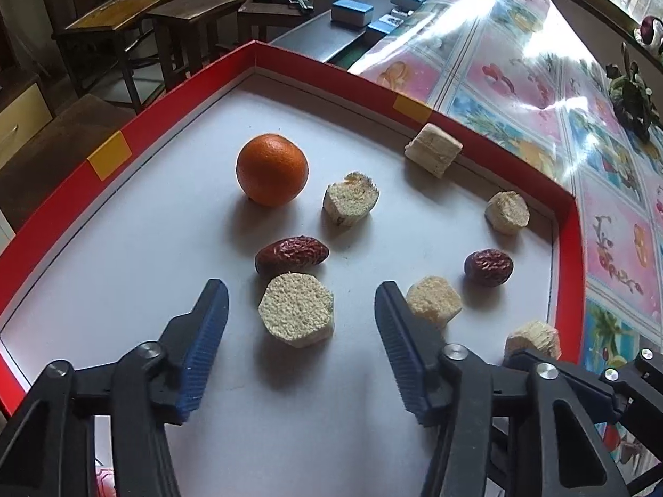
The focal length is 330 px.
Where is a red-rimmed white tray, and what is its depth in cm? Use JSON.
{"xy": [302, 453], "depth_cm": 10.1}
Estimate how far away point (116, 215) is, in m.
0.156
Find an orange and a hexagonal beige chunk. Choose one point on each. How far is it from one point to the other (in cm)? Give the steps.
Orange: pixel (270, 164), depth ≈ 14.4 cm
Hexagonal beige chunk: pixel (297, 308), depth ≈ 11.8 cm
Offset in the image plane ≈ 5.8 cm
Depth offset = 14.4 - 11.8 = 2.6 cm
Distance = √(offset in the image plane² + depth offset²) = √(5.8² + 2.6²) = 6.4 cm
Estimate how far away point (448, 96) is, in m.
0.254
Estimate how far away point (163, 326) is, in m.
0.126
